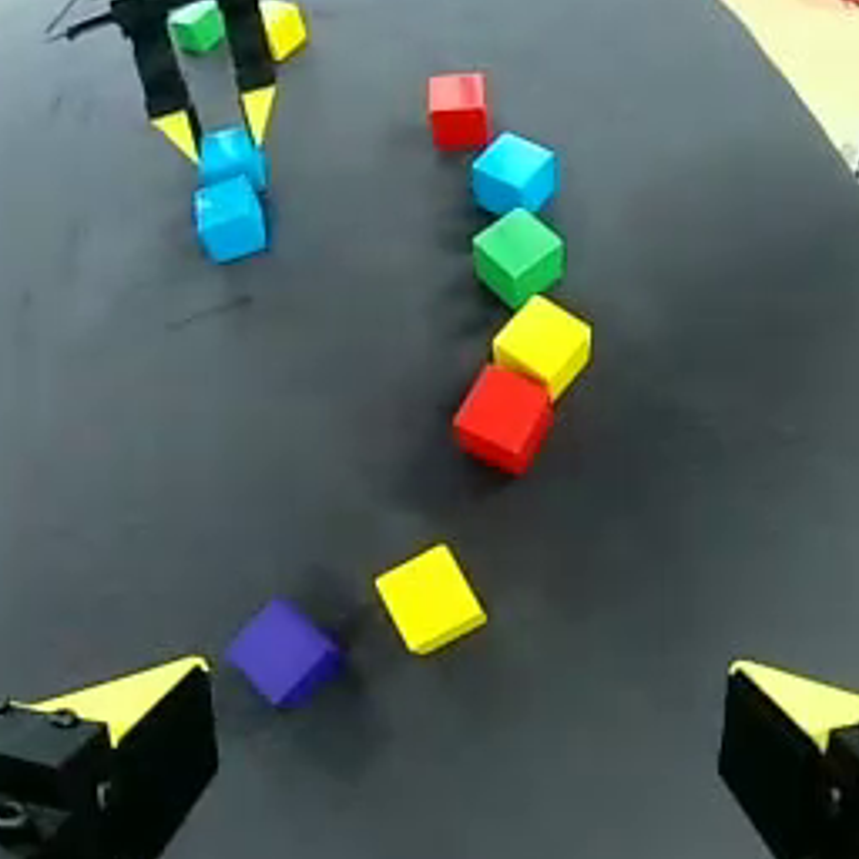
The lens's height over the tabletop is 28.9 centimetres.
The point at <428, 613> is 2.7 centimetres above the tabletop.
